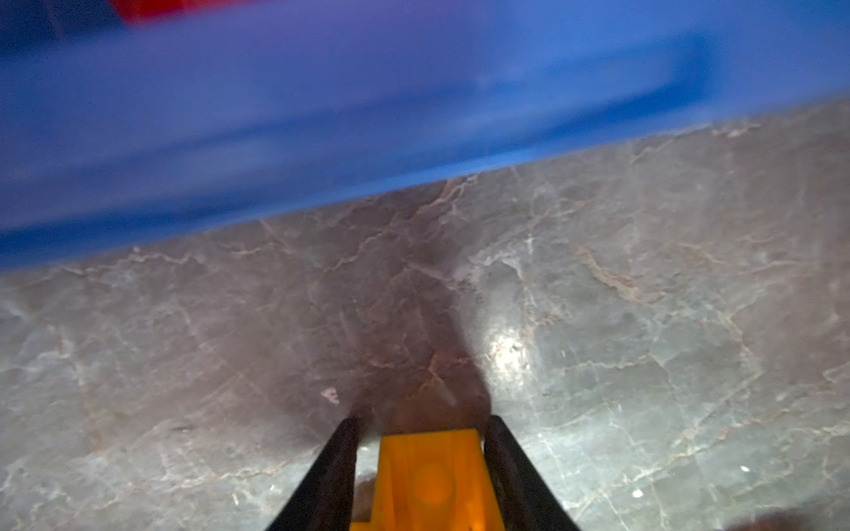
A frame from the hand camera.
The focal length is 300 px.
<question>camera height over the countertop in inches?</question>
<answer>The camera is at 3.3 inches.</answer>
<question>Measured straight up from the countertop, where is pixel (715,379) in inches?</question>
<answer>It's 0.0 inches up.</answer>
